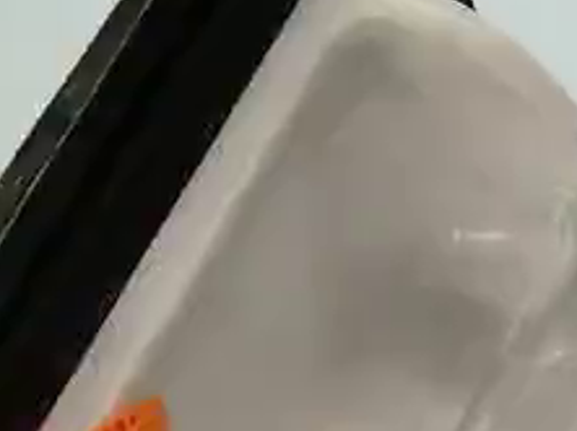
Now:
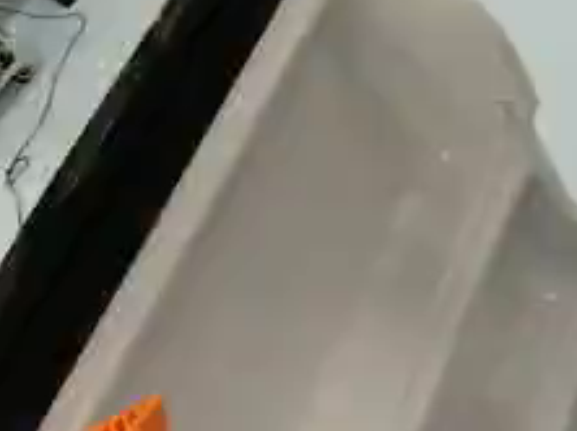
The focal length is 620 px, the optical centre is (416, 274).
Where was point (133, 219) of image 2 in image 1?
moved
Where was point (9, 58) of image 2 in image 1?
out of view
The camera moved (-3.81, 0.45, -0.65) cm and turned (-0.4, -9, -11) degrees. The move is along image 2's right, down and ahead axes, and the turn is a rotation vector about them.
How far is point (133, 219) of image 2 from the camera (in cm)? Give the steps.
Same point in image 1: it moved, so can't triangulate
Depth ≈ 22.3 cm
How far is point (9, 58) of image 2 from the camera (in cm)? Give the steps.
Same point in image 1: out of view, so can't triangulate
Depth ≈ 255.4 cm
